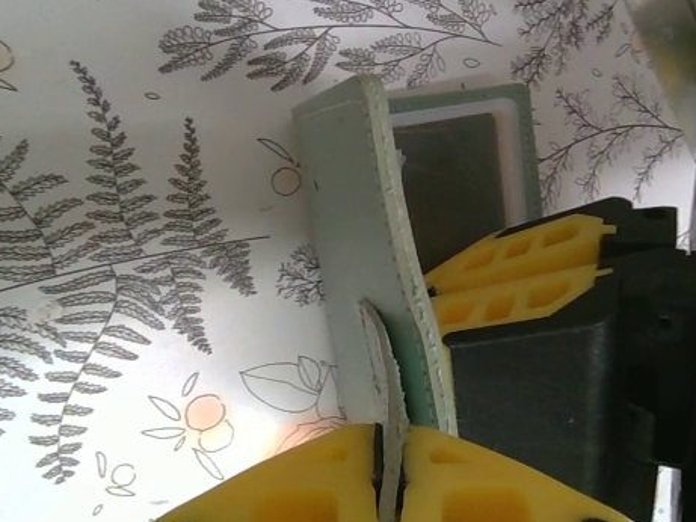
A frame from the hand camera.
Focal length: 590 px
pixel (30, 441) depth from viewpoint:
143 millimetres
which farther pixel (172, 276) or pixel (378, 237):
Pixel (172, 276)
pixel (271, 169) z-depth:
162 millimetres
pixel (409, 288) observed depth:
95 millimetres
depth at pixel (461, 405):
135 millimetres
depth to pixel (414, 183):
179 millimetres
